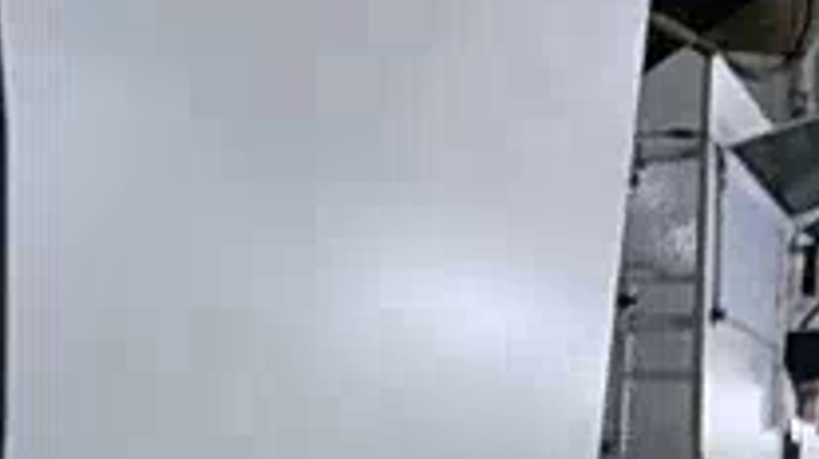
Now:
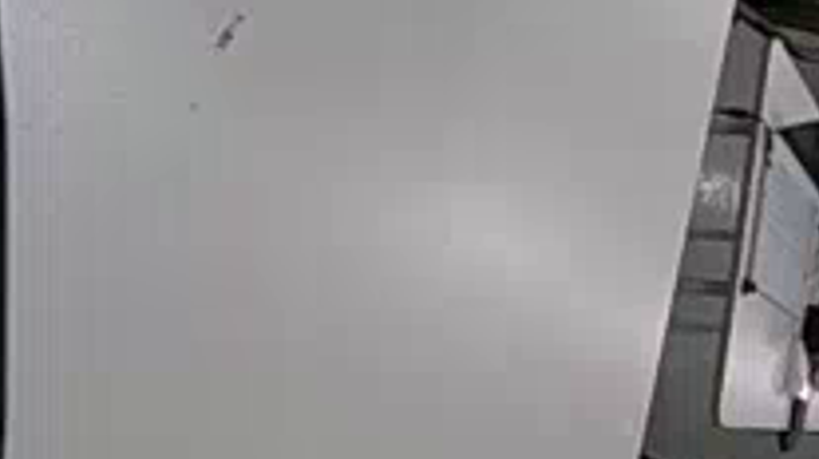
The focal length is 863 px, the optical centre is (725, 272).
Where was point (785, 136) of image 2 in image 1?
[738, 154]
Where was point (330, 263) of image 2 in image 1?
[108, 264]
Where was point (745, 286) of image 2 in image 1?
[713, 317]
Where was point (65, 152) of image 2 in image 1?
out of view
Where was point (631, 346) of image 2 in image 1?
[565, 370]
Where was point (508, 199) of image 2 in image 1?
[374, 195]
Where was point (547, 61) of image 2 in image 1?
[411, 38]
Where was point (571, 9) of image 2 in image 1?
out of view
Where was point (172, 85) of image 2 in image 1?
out of view
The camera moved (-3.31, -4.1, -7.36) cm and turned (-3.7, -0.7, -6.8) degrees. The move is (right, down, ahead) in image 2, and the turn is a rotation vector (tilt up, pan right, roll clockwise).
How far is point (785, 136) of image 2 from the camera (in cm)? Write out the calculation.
In image 1: (738, 154)
Lens distortion: small
With the camera's turn undone = (738, 154) rotated by (3.7, 0.7, 6.8) degrees = (766, 100)
Parallax in y = 100 - 136 = -36 px
Pixels from centre = 100 - 272 = -172 px
Depth = (focal length × move down - pixels from centre × move ahead) / parallax = (863 × (-4.1) - (-172) × (-7.36)) / (-36) = (-3538.3 - 1265.92) / (-36) = -4804.22 / (-36) = 133.5 cm
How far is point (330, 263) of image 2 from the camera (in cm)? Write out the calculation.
In image 1: (108, 264)
Lens distortion: small
With the camera's turn undone = (108, 264) rotated by (3.7, 0.7, 6.8) degrees = (129, 136)
Parallax in x = 129 - 330 = -201 px
Pixels from centre = 129 - 725 = -596 px
Depth = (focal length × move right - pixels from centre × move ahead) / parallax = (863 × (-3.31) - (-596) × (-7.36)) / (-201) = (-2856.53 - 4386.56) / (-201) = -7243.09 / (-201) = 36.0 cm
